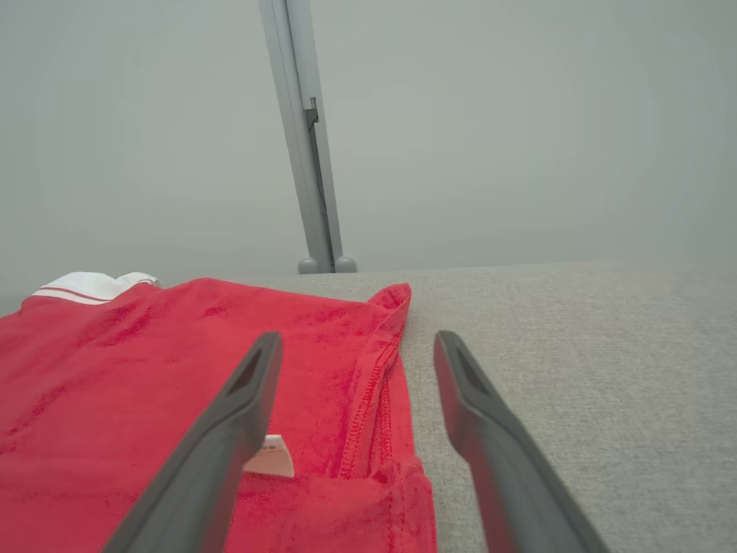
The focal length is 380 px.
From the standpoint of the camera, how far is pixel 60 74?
597mm

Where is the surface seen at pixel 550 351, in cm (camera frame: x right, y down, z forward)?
(11.3, 4.7, 23.6)

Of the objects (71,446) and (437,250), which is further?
(437,250)

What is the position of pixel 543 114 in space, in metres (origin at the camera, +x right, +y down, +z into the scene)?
(0.253, -0.233, 0.571)

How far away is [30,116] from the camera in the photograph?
0.631m

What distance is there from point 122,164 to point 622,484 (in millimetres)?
798

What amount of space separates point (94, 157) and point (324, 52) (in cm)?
44.8

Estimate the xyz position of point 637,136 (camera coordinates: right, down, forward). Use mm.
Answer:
(390, -203, 572)

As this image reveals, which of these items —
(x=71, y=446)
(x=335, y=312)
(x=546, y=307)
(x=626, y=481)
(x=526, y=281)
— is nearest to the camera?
(x=626, y=481)

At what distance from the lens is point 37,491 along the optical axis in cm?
15.3

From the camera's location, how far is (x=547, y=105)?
1.855 feet

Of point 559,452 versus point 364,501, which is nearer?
point 364,501

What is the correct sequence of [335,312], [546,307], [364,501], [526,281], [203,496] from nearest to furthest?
[203,496]
[364,501]
[335,312]
[546,307]
[526,281]

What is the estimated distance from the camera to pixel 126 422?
0.629 feet

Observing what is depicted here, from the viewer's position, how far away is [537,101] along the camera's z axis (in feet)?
1.853

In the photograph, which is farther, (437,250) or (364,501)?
(437,250)

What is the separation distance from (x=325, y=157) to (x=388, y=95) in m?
0.134

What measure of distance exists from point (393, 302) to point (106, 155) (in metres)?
0.661

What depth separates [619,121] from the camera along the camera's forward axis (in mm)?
565

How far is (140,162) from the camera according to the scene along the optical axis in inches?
25.86

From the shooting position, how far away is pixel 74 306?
32.2cm

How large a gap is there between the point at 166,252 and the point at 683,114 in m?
0.885

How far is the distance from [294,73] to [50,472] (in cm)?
58.1
